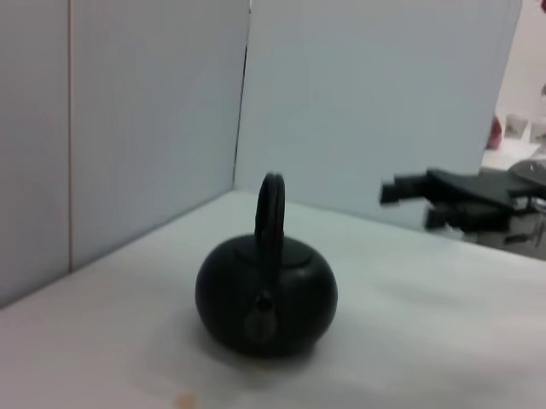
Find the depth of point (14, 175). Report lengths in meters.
Close to 0.469 meters.
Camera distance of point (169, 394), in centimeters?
About 40.4 centimeters.
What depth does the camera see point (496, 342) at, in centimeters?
Around 52.9 centimeters.
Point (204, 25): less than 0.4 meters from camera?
no
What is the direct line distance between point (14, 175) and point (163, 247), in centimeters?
Approximately 22.3 centimeters.
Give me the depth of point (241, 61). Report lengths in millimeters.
Maybe 833 millimeters.
